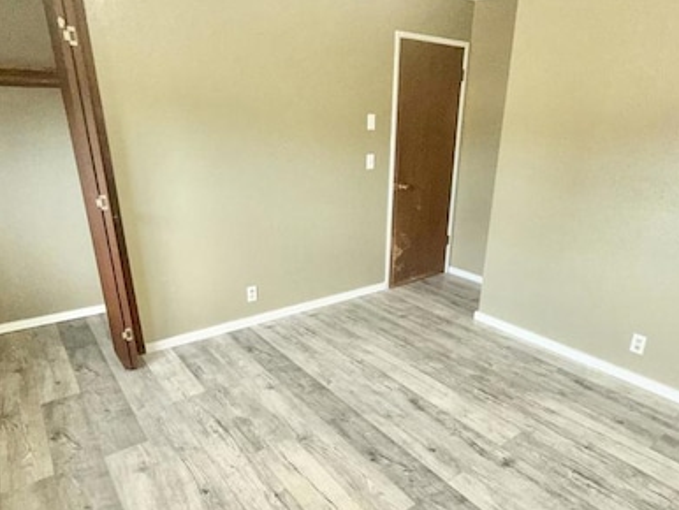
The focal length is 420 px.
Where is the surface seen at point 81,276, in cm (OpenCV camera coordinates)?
(-204, 20, 339)

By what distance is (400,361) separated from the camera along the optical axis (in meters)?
2.74

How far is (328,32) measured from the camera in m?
3.13

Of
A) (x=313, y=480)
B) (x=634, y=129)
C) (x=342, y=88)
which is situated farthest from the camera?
(x=342, y=88)

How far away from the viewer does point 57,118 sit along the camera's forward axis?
3.15 metres

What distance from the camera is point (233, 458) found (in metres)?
1.91

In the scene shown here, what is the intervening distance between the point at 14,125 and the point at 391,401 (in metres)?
3.11

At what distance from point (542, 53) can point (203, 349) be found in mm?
2915

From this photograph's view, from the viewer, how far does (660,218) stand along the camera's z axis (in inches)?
90.6

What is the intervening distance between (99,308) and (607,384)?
3.79m

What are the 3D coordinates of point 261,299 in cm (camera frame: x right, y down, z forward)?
(-60, 37, 325)

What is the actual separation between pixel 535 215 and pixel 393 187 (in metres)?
1.29

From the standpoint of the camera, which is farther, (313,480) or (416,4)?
(416,4)

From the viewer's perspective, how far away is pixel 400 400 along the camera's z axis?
233 centimetres

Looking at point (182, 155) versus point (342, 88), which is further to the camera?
point (342, 88)

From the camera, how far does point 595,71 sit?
2496mm

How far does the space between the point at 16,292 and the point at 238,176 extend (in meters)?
1.90

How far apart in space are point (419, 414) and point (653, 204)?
68.0 inches

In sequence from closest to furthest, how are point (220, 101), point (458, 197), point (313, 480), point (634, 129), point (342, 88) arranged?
point (313, 480)
point (634, 129)
point (220, 101)
point (342, 88)
point (458, 197)

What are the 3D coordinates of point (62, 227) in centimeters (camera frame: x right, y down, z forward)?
(-209, -18, 328)

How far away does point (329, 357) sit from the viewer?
278 centimetres

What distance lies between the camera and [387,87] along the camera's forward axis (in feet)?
11.6
